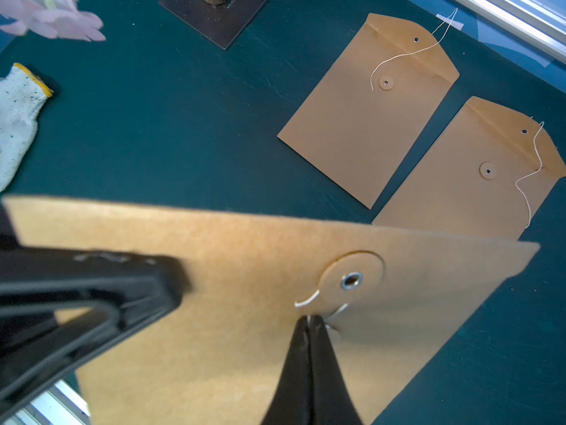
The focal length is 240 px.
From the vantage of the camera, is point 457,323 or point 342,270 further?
point 457,323

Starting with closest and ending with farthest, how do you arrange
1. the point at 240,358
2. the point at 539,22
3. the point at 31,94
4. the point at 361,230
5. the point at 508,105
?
the point at 361,230 → the point at 240,358 → the point at 539,22 → the point at 508,105 → the point at 31,94

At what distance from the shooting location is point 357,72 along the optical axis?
1.199 ft

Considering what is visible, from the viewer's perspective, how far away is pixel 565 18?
27.7 centimetres

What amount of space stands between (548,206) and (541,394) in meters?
0.238

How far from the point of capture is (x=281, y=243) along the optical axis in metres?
0.076

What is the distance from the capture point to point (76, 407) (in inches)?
13.46

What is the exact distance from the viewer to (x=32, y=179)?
38.6cm

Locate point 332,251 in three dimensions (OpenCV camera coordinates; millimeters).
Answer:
(17, 12, 79)

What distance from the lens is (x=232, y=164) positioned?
364mm

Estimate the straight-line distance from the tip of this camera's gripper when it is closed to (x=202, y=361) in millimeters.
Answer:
44

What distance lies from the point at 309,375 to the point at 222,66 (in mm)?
426

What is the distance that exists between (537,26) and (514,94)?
3.51 inches

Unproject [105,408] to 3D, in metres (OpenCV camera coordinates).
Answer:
(-0.073, 0.076, 0.112)

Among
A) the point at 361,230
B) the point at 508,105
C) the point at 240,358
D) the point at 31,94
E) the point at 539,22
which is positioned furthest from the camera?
the point at 31,94

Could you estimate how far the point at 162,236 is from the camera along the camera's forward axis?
68mm

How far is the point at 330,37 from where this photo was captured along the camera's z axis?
1.245 feet

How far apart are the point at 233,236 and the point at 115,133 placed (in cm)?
41.3

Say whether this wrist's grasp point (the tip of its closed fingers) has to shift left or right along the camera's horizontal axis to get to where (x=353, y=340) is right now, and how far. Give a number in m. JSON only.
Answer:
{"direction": "right", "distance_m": 0.023}

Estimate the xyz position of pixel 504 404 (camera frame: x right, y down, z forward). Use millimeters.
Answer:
(286, 231, 295)

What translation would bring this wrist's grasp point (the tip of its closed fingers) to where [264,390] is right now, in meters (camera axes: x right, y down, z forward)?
(-0.018, 0.035, 0.025)

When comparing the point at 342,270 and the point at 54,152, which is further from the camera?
the point at 54,152

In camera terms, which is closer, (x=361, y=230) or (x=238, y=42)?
(x=361, y=230)

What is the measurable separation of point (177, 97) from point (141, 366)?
0.381m

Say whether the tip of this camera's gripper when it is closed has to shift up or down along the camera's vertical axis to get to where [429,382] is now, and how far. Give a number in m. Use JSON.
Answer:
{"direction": "down", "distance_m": 0.161}

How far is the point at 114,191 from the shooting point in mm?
375

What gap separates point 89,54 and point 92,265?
502 mm
